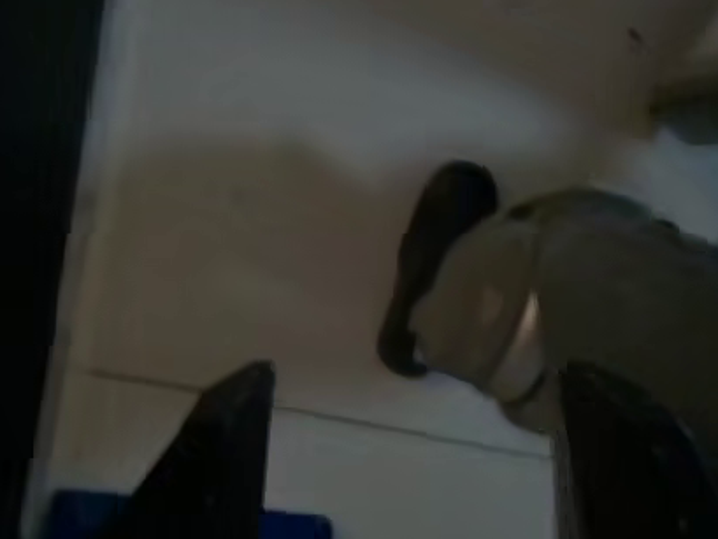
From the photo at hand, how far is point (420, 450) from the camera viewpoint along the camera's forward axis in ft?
2.172

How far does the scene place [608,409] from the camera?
0.305ft

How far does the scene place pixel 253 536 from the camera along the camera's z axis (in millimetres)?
95

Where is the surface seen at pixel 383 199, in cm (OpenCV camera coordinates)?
(2.1, -5.9, 61.3)

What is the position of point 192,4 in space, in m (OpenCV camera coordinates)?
(-0.130, -0.206, 0.575)

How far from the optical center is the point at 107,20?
571mm

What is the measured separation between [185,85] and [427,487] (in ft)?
1.369

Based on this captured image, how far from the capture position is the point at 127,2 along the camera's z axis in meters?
0.571

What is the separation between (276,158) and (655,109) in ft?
1.072

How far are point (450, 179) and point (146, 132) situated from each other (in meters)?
0.250

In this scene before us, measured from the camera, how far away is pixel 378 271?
2.051 ft

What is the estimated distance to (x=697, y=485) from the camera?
0.250 ft

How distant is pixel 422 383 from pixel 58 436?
32.5cm

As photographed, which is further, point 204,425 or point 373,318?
point 373,318

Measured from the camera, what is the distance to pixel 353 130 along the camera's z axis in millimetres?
601

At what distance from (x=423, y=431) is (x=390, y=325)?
0.112m

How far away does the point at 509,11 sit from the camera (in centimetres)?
59.6

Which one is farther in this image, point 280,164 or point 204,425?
point 280,164

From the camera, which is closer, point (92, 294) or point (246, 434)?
point (246, 434)

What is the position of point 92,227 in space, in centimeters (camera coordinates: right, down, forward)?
(-22.0, -3.4, 59.9)

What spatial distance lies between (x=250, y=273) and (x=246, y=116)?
0.129 m
